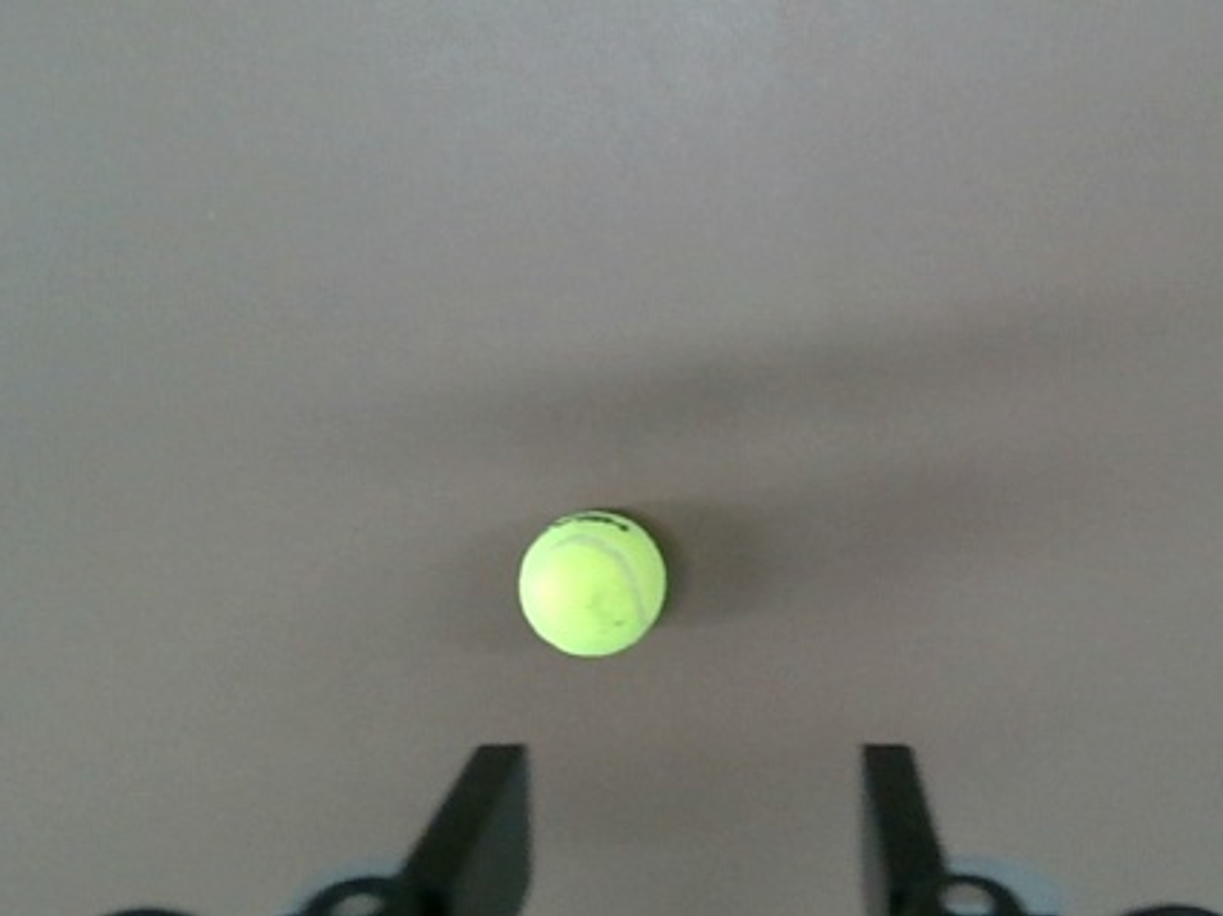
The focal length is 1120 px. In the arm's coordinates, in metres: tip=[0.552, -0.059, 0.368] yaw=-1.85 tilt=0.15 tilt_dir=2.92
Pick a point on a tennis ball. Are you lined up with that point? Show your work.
Tennis ball: pixel (595, 575)
Spot straight below the gripper: (731, 327)
Error right in the image ≈ -0.060 m
Error up in the image ≈ -0.095 m
Image right, in the arm's axes = (cos(yaw), sin(yaw)) = (cos(-1.85), sin(-1.85)) = (-0.276, -0.961)
Image up, in the arm's axes = (-sin(yaw), cos(yaw)) = (0.961, -0.276)
Move = error right × image right + error up × image up = -0.060 × (-0.276, -0.961) + (-0.095) × (0.961, -0.276) = (-0.075, 0.084) m
New position = tip + move = (0.552, -0.059) + (-0.075, 0.084) = (0.477, 0.025) m
Length of the move = √((-0.075)² + 0.084²) = 0.113 m
Lined up (within 0.02 m)? 0.113 ≥ 0.02, so no
